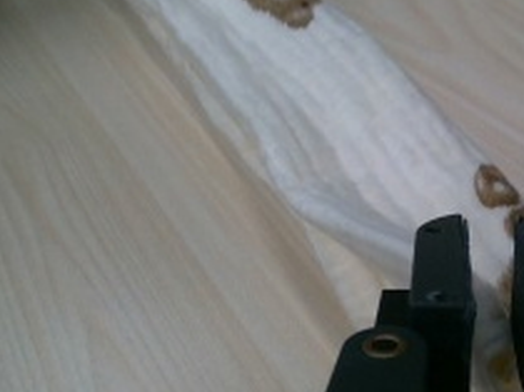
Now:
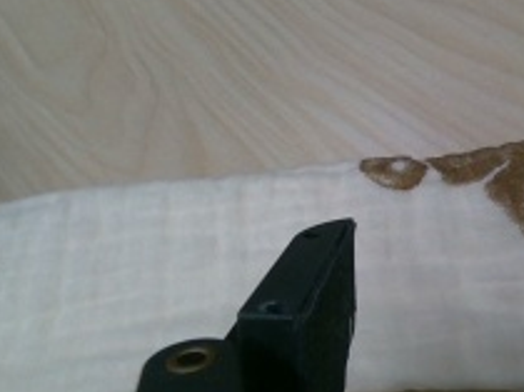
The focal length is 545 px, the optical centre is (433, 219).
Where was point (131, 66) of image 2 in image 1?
out of view
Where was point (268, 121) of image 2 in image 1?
out of view
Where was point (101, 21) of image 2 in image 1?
out of view
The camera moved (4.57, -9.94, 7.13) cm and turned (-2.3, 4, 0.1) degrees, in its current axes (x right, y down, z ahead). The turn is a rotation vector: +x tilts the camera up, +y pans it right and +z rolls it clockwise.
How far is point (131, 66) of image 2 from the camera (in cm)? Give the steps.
Same point in image 1: out of view, so can't triangulate
Depth by eye ≈ 20.5 cm
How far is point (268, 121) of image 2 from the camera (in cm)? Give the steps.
Same point in image 1: out of view, so can't triangulate
Depth by eye ≈ 18.9 cm
